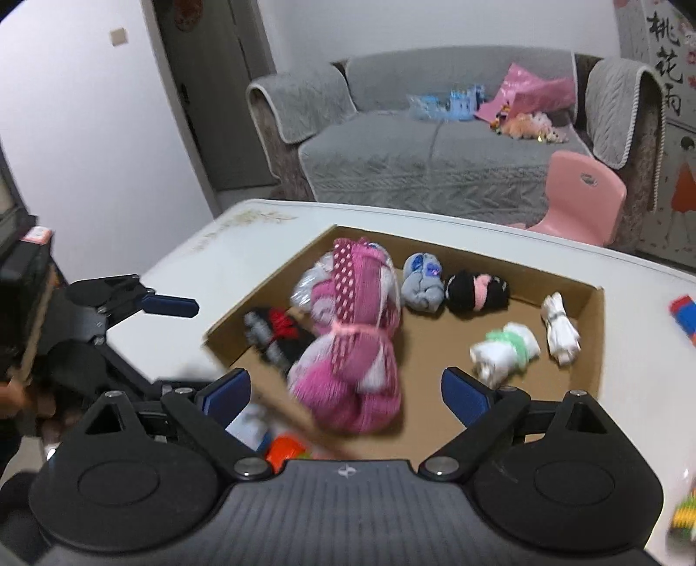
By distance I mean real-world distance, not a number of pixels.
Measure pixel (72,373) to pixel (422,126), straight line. about 132.0 cm
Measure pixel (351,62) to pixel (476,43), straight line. about 67.0 cm
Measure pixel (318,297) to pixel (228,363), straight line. about 13.2 cm
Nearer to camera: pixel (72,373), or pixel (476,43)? pixel (72,373)
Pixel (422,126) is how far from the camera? about 114.2 cm
